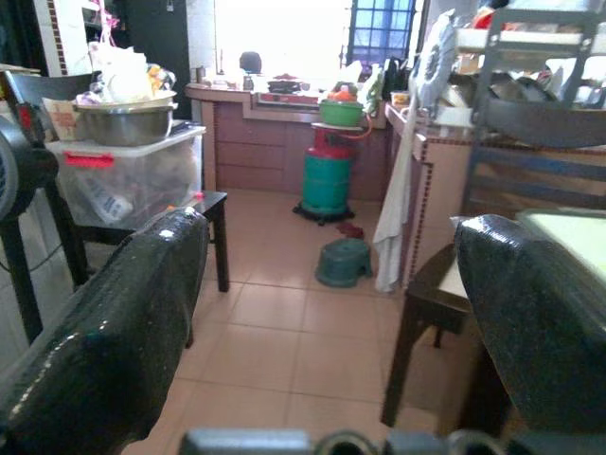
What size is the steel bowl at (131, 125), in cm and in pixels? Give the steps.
Physical span ≈ 22.4 cm
Edges: (87, 126), (171, 125)
Apparent span = √((171 - 87)² + (126 - 125)²) = 84 px
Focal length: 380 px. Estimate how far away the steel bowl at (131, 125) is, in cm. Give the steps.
Depth = focal length × physical span / apparent span = 380 × 22.4 / 84 = 101.3 cm
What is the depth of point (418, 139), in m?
1.212
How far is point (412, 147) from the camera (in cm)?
130.9
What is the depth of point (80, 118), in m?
1.117
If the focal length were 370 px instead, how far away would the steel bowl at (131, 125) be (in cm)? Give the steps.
Depth = focal length × physical span / apparent span = 370 × 22.4 / 84 = 98.7 cm
